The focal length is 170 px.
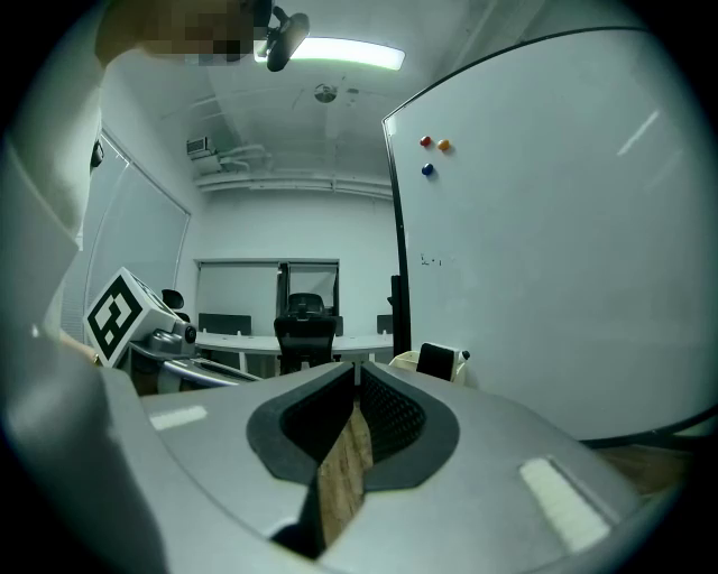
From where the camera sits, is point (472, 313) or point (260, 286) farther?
point (260, 286)

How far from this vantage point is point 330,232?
238.8 cm

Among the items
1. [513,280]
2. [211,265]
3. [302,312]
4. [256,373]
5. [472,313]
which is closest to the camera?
[513,280]

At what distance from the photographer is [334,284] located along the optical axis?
247.4 cm

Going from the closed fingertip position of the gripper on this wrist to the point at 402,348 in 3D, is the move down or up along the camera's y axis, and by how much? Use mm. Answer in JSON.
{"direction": "down", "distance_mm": 90}

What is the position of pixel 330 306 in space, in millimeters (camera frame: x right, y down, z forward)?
(-424, 344, 2434)

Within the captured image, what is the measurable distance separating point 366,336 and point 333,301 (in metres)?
0.711

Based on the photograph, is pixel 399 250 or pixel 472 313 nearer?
pixel 472 313

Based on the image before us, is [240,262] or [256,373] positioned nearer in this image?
[256,373]

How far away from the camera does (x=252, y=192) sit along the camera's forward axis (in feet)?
7.298

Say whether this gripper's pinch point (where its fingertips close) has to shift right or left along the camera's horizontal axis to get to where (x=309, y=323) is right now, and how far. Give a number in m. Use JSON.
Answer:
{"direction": "left", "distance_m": 0.418}

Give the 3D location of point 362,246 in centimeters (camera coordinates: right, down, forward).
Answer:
(5.1, -54.8, 246.2)

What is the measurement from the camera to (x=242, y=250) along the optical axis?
211.4 centimetres

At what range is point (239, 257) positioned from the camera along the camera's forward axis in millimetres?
2094

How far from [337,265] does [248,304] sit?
1.384 meters

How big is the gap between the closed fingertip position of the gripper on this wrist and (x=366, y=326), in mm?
2291

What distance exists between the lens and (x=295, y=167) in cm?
224.0

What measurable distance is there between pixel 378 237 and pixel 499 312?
2.430 metres

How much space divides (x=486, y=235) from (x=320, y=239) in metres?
2.307

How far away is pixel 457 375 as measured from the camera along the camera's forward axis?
0.686ft

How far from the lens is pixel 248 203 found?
7.203 feet

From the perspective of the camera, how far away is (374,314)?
2.368m

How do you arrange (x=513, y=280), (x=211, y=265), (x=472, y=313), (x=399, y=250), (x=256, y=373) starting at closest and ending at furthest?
(x=513, y=280)
(x=472, y=313)
(x=399, y=250)
(x=256, y=373)
(x=211, y=265)

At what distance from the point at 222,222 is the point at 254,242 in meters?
0.675

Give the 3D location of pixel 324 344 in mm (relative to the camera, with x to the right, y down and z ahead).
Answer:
(-304, 541, 1418)

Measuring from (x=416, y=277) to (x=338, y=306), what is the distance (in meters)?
2.030

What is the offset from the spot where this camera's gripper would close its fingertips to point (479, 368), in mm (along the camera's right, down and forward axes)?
(209, 90, 126)
